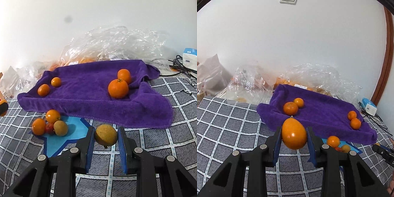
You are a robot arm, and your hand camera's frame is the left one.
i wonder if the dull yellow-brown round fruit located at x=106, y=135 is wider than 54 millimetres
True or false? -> False
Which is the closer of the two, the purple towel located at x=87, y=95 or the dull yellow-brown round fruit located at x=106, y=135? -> The dull yellow-brown round fruit
